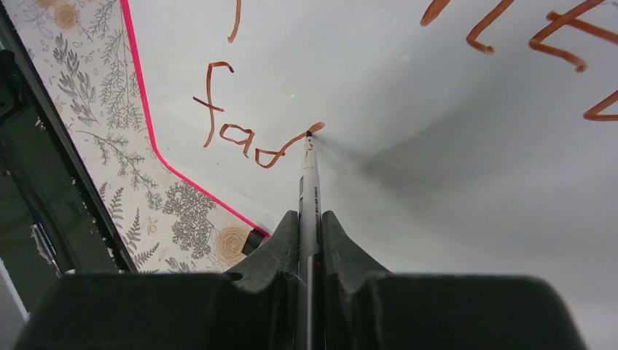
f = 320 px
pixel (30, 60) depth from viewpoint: 0.354 m
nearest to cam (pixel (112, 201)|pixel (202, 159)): pixel (202, 159)
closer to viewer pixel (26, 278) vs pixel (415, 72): pixel (415, 72)
